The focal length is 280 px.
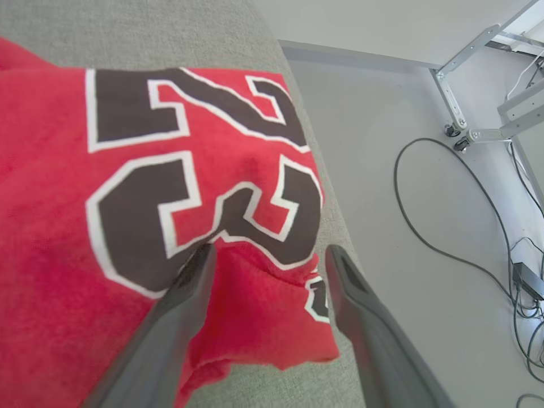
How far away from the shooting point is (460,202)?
590 millimetres

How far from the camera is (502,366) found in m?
0.490

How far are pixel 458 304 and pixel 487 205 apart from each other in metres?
0.248

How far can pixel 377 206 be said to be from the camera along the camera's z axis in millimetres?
569

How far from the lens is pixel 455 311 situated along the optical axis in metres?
0.489

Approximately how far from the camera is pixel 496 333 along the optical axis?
50.7cm

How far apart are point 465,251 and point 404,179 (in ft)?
0.599

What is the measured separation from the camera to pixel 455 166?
2.113 ft

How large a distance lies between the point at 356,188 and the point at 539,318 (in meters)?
0.463

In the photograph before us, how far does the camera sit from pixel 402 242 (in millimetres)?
533

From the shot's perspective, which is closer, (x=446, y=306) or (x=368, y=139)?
(x=446, y=306)

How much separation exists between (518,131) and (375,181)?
338 mm

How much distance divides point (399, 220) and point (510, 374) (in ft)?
1.089

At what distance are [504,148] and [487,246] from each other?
12.54 inches

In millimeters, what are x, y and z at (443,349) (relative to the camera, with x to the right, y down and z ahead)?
(282, 240, 461)

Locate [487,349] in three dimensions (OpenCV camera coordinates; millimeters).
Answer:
(380, 257, 489)

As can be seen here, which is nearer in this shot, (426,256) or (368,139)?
(426,256)

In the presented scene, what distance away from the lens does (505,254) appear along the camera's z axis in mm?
580

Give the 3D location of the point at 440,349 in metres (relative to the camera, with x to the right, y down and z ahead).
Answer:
(0.277, 0.239, 0.460)

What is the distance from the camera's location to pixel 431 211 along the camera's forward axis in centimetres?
56.7
